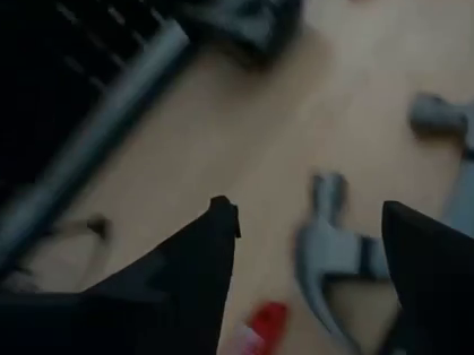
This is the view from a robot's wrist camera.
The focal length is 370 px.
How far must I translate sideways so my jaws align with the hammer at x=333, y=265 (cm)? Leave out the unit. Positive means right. 2.5
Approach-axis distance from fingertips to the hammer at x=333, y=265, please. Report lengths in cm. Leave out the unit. 8.4
